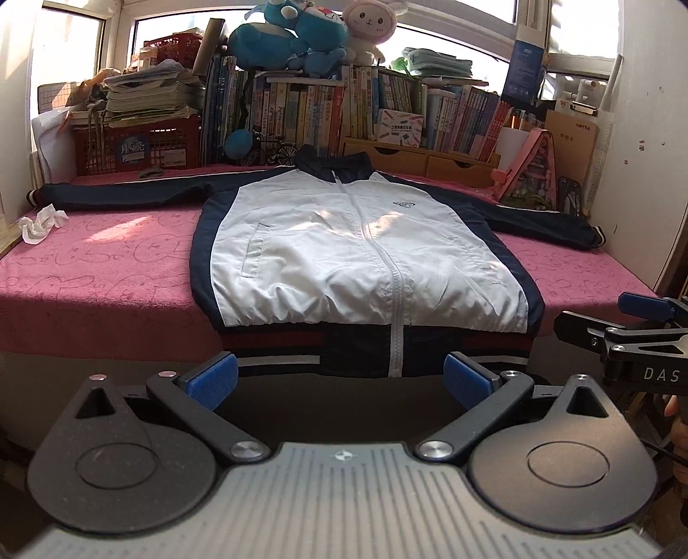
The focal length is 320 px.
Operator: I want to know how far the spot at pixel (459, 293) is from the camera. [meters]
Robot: About 0.324 m.
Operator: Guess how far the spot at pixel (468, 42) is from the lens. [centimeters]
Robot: About 80.9 cm.
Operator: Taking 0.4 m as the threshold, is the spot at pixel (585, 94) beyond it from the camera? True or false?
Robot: True.
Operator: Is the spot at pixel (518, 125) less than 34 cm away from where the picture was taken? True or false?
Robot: False.
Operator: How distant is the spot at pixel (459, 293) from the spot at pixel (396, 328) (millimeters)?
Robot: About 80 mm.
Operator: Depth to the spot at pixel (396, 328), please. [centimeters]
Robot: About 30.5 cm.
